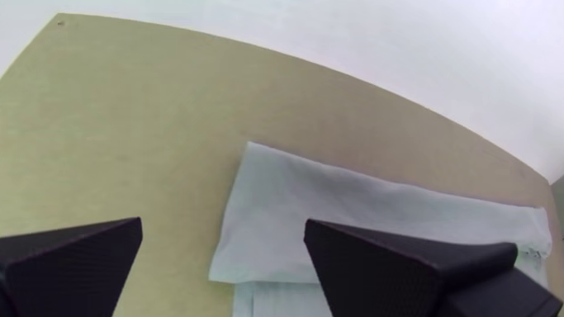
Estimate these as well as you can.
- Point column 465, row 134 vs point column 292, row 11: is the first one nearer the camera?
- No.
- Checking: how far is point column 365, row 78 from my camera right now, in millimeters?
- 400 millimetres.
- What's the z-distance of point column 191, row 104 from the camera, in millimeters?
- 256 millimetres.
